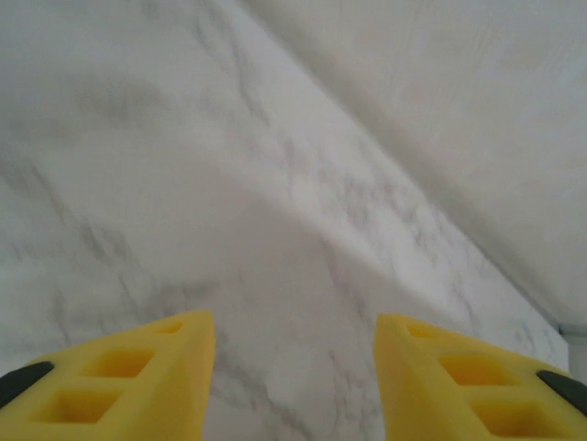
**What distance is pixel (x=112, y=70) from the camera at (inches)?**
About 6.8 inches.

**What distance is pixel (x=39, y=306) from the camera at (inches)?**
About 5.6 inches.

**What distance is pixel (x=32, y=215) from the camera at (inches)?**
About 5.7 inches.

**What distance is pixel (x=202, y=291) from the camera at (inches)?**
About 7.6 inches.

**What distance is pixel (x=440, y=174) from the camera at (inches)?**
About 14.4 inches.

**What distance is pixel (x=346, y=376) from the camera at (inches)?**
About 10.3 inches.

